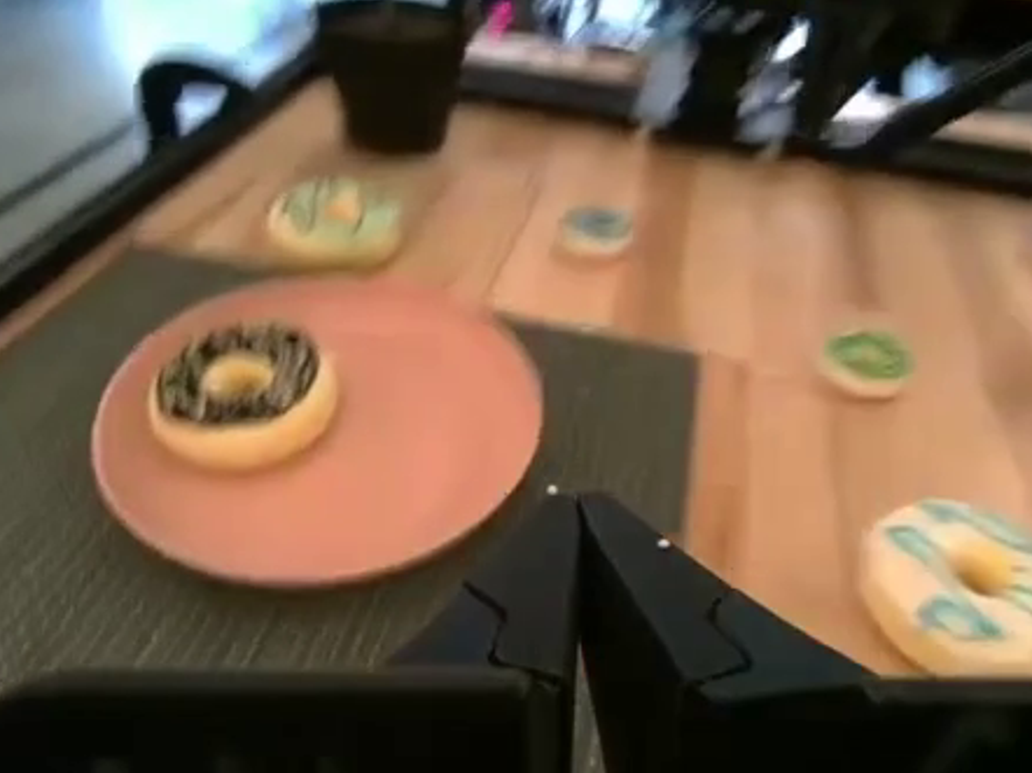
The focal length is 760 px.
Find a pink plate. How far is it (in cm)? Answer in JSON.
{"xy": [332, 519], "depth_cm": 31.6}
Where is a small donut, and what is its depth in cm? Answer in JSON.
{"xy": [977, 601], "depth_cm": 28.1}
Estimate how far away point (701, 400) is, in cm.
40.1
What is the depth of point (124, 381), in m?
0.340
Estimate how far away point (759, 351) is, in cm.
43.8
